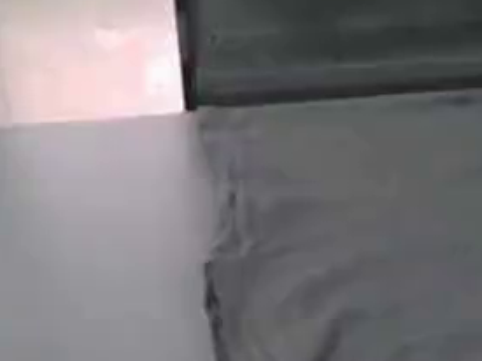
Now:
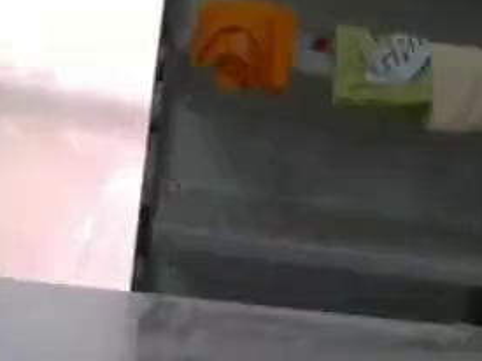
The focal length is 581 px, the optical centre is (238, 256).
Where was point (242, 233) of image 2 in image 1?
[282, 66]
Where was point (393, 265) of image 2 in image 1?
[436, 67]
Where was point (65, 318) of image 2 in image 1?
[136, 132]
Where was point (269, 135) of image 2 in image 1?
out of view
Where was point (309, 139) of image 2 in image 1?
out of view
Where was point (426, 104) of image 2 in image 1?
out of view
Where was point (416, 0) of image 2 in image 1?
out of view
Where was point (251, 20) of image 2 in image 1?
out of view
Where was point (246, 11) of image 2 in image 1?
out of view
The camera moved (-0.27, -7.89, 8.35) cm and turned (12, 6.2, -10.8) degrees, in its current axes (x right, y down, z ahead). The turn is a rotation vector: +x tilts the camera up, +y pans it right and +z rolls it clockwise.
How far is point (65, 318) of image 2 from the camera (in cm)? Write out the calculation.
Same point in image 1: (136, 132)
Lens distortion: small
Corrected for the turn = (136, 132) rotated by (-12, -6.2, 10.8) degrees = (87, 231)
Parallax in y = 231 - 318 = -87 px
Pixels from centre = 231 - 256 = -25 px
Depth = (focal length * move down - pixels from centre * move ahead) / parallax = (581 * (-7.89) - (-25) * 8.35) / (-87) = (-4584.09 - (-208.75)) / (-87) = -4375.34 / (-87) = 50.3 cm
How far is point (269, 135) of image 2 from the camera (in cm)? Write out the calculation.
Same point in image 1: out of view, so can't triangulate
Estimated depth: about 144.3 cm
